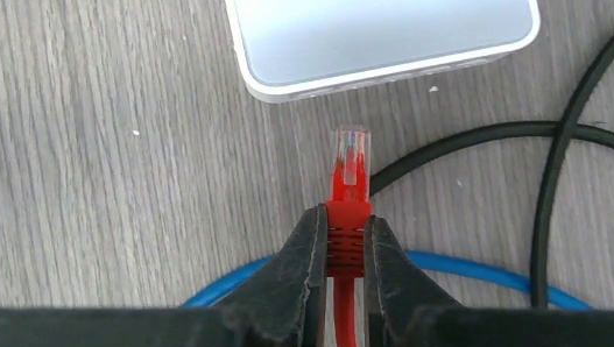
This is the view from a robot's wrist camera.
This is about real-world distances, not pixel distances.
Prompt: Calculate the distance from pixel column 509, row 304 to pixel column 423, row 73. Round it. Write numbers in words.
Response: nine centimetres

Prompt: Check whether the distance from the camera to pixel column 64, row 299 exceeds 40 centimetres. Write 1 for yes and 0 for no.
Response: 0

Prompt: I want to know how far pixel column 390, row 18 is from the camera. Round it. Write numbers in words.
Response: sixteen centimetres

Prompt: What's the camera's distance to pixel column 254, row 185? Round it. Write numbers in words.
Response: eighteen centimetres

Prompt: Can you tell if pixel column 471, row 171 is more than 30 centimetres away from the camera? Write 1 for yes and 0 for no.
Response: 0

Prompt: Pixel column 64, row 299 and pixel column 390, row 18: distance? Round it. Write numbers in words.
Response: fourteen centimetres

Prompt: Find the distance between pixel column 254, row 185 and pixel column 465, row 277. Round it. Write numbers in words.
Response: nine centimetres

